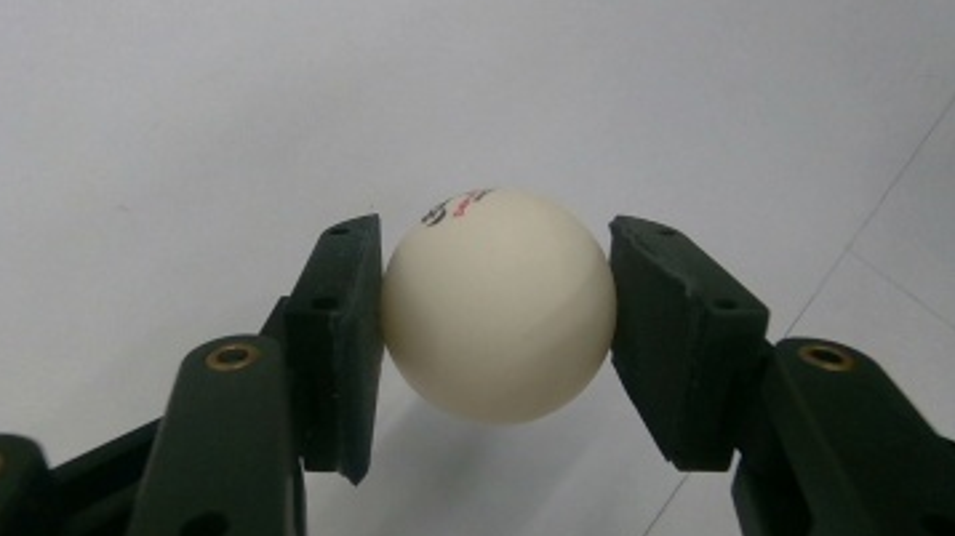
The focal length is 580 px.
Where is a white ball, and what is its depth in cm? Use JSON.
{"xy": [500, 289], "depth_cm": 9.2}
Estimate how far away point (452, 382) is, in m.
0.098
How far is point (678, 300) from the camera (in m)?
0.086
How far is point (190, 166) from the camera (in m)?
0.168
